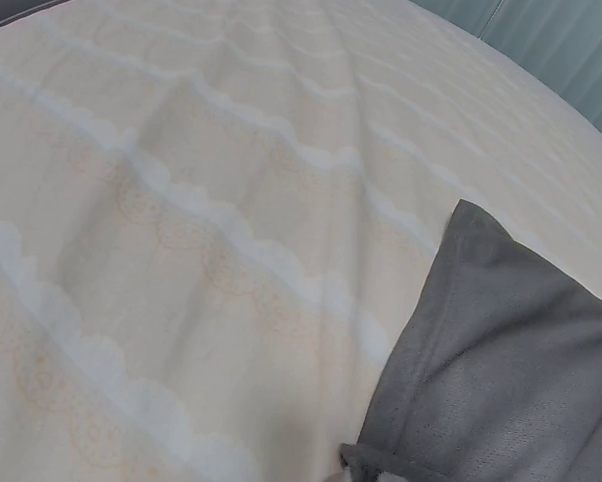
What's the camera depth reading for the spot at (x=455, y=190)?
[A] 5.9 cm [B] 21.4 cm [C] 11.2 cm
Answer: B
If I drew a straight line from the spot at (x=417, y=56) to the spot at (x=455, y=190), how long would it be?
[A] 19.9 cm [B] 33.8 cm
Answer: B
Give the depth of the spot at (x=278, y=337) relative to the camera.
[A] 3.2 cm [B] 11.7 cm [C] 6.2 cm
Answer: B
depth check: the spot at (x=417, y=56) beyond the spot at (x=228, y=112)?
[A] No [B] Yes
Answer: B
